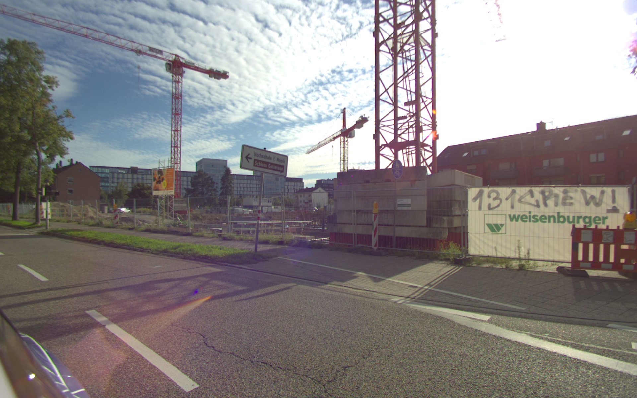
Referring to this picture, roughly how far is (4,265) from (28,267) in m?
0.90

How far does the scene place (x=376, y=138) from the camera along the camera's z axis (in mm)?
14520

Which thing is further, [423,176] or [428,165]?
[428,165]

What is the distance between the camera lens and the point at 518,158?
164ft

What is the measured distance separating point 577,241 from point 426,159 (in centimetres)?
786

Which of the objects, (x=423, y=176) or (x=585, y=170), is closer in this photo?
(x=423, y=176)

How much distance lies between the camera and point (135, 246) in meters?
13.2

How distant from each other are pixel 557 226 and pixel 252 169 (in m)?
7.99

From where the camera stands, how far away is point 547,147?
4742cm

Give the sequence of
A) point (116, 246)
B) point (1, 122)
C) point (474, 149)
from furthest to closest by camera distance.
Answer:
point (474, 149) → point (1, 122) → point (116, 246)

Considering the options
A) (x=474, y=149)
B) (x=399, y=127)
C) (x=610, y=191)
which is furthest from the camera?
(x=474, y=149)

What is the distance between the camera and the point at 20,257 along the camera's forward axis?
34.3 feet

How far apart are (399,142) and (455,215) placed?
14.4 ft

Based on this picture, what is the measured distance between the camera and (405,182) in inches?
467

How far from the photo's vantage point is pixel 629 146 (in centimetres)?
4030

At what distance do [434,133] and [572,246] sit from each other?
8.03m

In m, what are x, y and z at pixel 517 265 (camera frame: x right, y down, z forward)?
(4.98, 1.61, 8.11)

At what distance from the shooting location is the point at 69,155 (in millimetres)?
32986

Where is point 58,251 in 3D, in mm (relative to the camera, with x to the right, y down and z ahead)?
(-9747, 1974, 12630)

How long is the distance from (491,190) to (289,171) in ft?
19.0

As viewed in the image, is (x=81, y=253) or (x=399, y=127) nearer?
(x=81, y=253)

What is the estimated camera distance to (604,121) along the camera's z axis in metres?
46.3

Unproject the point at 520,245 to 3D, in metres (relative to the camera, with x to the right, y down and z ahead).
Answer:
(5.12, 1.14, 8.19)
